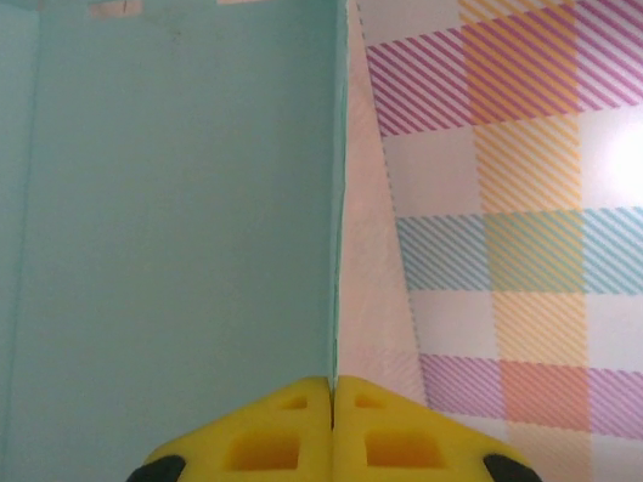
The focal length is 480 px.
Measured from the camera, the paper box @ (184, 234) is 17 cm away.
Measured from the camera, the spot at (106, 386) is 17 cm away.
The depth at the spot at (253, 209) is 17 cm.
In this image, the depth of the spot at (90, 255) is roughly 17 cm.
The depth at the spot at (52, 334) is 17 cm.
